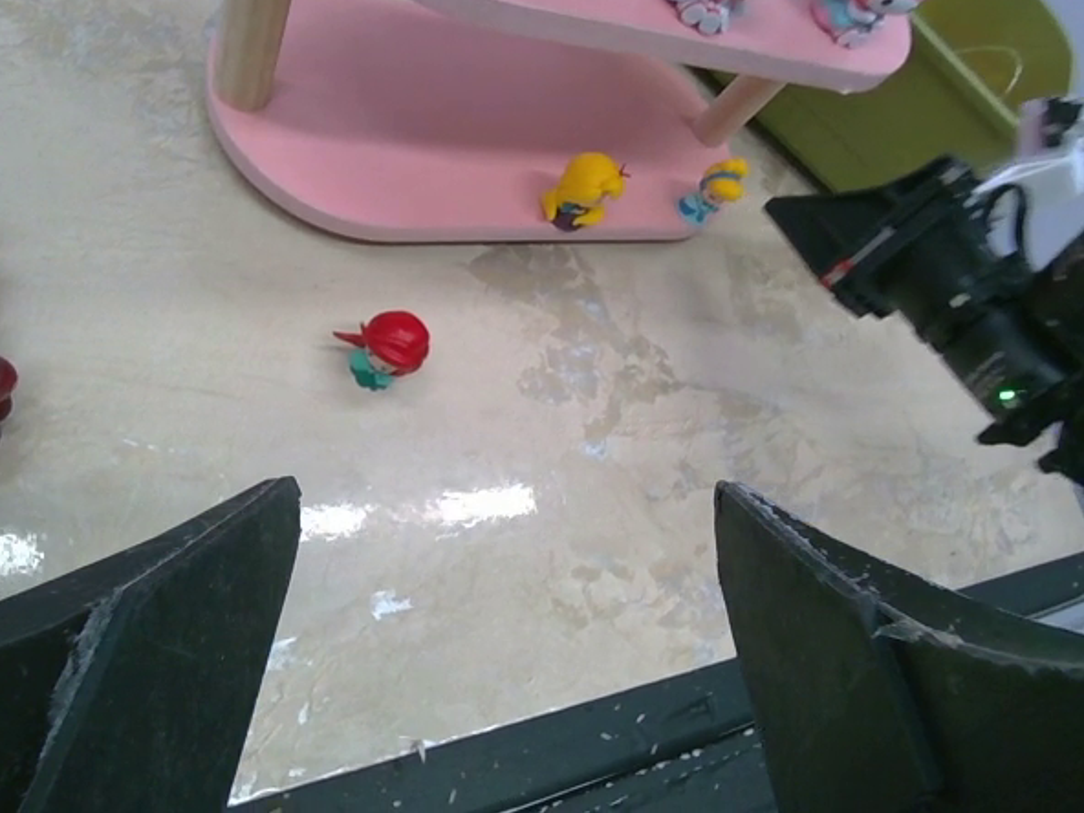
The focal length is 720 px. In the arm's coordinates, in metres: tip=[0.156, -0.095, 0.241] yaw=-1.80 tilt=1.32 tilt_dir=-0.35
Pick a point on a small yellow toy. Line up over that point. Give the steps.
Small yellow toy: at (594, 178)
Going straight down, the gripper lands at: (299, 625)
Offset right in the picture ≈ 0.119 m
Offset up in the picture ≈ 0.252 m
Picture right, in the arm's axes = (cos(yaw), sin(yaw)) = (cos(-1.80), sin(-1.80)) = (-0.227, -0.974)
Picture up, in the arm's axes = (-sin(yaw), cos(yaw)) = (0.974, -0.227)
Move = offset right × picture right + offset up × picture up = 0.119 × (-0.227, -0.974) + 0.252 × (0.974, -0.227) = (0.218, -0.173) m
Target = tip + move = (0.156, -0.095) + (0.218, -0.173) = (0.374, -0.268) m
Length of the move = √(0.218² + (-0.173)²) = 0.278 m
Lined up before the move (within 0.02 m)? 0.278 ≥ 0.02, so no
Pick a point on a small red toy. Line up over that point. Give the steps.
Small red toy: at (390, 343)
Going straight down, the gripper lands at: (299, 625)
Offset right in the picture ≈ 0.017 m
Offset up in the picture ≈ 0.130 m
Picture right, in the arm's axes = (cos(yaw), sin(yaw)) = (cos(-1.80), sin(-1.80)) = (-0.227, -0.974)
Picture up, in the arm's axes = (-sin(yaw), cos(yaw)) = (0.974, -0.227)
Move = offset right × picture right + offset up × picture up = 0.017 × (-0.227, -0.974) + 0.130 × (0.974, -0.227) = (0.123, -0.046) m
Target = tip + move = (0.156, -0.095) + (0.123, -0.046) = (0.279, -0.141) m
Length of the move = √(0.123² + (-0.046)²) = 0.131 m
Lined up before the move (within 0.02 m)? 0.131 ≥ 0.02, so no
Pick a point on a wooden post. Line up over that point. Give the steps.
Wooden post: at (244, 50)
Going straight down, the gripper lands at: (299, 625)
Offset right in the picture ≈ -0.079 m
Offset up in the picture ≈ 0.259 m
Picture right, in the arm's axes = (cos(yaw), sin(yaw)) = (cos(-1.80), sin(-1.80)) = (-0.227, -0.974)
Picture up, in the arm's axes = (-sin(yaw), cos(yaw)) = (0.974, -0.227)
Move = offset right × picture right + offset up × picture up = -0.079 × (-0.227, -0.974) + 0.259 × (0.974, -0.227) = (0.270, 0.018) m
Target = tip + move = (0.156, -0.095) + (0.270, 0.018) = (0.426, -0.077) m
Length of the move = √(0.270² + 0.018²) = 0.271 m
Lined up before the move (within 0.02 m)? 0.271 ≥ 0.02, so no
